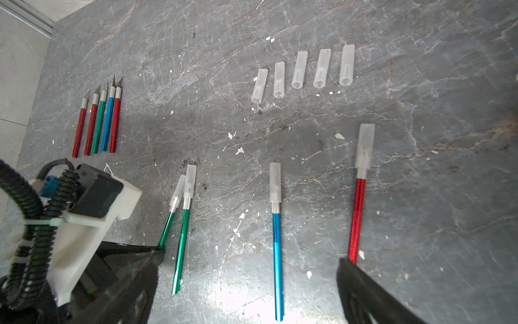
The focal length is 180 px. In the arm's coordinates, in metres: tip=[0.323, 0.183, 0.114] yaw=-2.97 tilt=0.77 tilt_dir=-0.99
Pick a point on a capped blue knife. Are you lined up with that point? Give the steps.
Capped blue knife: pixel (276, 238)
Spot straight below the gripper: (285, 237)
Gap right in the picture ~ -0.008 m
Gap up in the picture ~ -0.001 m
Picture right, in the arm's axes = (cos(yaw), sin(yaw)) = (cos(-2.97), sin(-2.97)) = (-0.985, -0.171)
Picture up, in the arm's axes = (-sin(yaw), cos(yaw)) = (0.171, -0.985)
Move = gap right * picture right + gap up * picture up = -0.008 * (-0.985, -0.171) + (-0.001) * (0.171, -0.985) = (0.008, 0.002) m
New position = tip + move = (0.323, 0.183) + (0.008, 0.002) = (0.331, 0.185) m
Length of the move = sqrt(0.008**2 + 0.002**2) = 0.008 m
Lined up (within 0.02 m)? 0.008 < 0.02, so yes
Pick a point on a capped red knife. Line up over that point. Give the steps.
Capped red knife: pixel (357, 213)
Spot straight below the gripper: (285, 237)
Gap right in the picture ~ 0.067 m
Gap up in the picture ~ 0.023 m
Picture right, in the arm's axes = (cos(yaw), sin(yaw)) = (cos(-2.97), sin(-2.97)) = (-0.985, -0.171)
Picture up, in the arm's axes = (-sin(yaw), cos(yaw)) = (0.171, -0.985)
Move = gap right * picture right + gap up * picture up = 0.067 * (-0.985, -0.171) + 0.023 * (0.171, -0.985) = (-0.062, -0.034) m
New position = tip + move = (0.323, 0.183) + (-0.062, -0.034) = (0.261, 0.149) m
Length of the move = sqrt((-0.062)**2 + (-0.034)**2) = 0.071 m
Lined up to begin with (within 0.02 m)? 0.071 >= 0.02, so no
